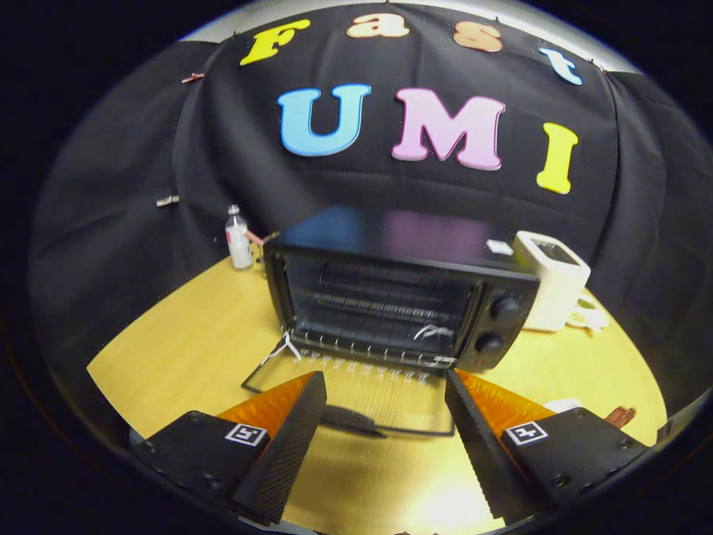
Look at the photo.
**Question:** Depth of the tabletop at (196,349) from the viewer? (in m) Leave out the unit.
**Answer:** 0.364

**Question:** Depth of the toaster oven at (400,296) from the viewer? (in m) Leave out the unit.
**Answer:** 0.417

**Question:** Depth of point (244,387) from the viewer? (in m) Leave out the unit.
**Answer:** 0.290

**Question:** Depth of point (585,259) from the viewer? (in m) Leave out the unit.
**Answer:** 0.702

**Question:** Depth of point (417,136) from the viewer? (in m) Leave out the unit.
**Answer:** 0.662

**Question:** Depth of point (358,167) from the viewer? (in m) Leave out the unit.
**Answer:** 0.748

